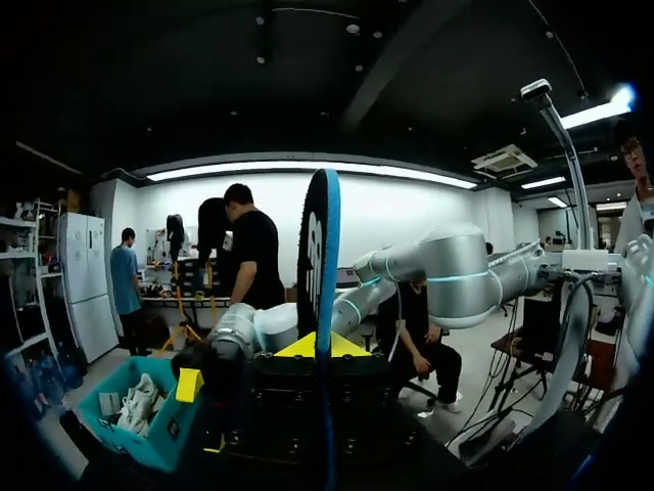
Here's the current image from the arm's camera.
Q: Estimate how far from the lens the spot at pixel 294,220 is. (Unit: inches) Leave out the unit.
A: 126.0
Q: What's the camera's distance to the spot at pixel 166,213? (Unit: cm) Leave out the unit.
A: 277.2
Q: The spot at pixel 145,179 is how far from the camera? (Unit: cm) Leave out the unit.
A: 254.5
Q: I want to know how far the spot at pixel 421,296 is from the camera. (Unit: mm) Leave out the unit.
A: 1605
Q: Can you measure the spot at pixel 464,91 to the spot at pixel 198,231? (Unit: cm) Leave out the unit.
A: 366.2
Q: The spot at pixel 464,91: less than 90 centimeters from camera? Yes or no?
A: no
